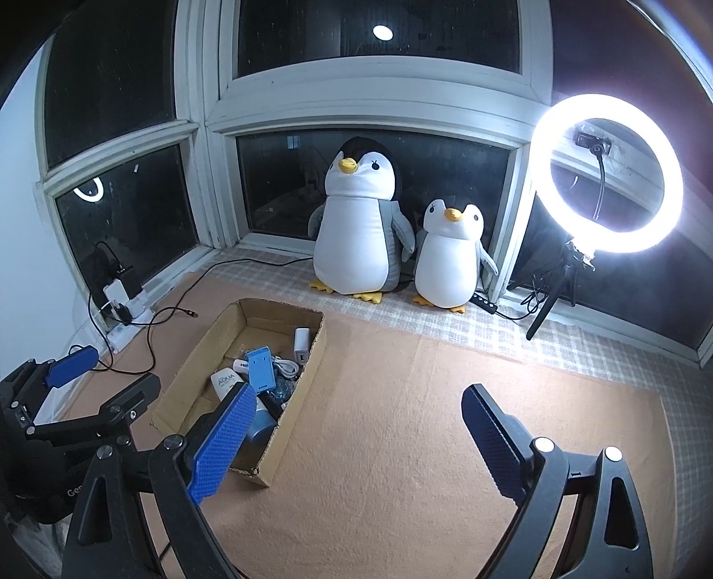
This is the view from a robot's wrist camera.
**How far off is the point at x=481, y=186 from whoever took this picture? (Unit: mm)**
458

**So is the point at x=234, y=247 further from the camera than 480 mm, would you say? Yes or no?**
Yes.

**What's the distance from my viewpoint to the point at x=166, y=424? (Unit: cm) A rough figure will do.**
28

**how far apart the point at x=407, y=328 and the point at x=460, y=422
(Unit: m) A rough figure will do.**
0.20

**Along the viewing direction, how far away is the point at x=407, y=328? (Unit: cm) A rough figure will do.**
48

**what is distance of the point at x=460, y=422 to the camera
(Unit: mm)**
339

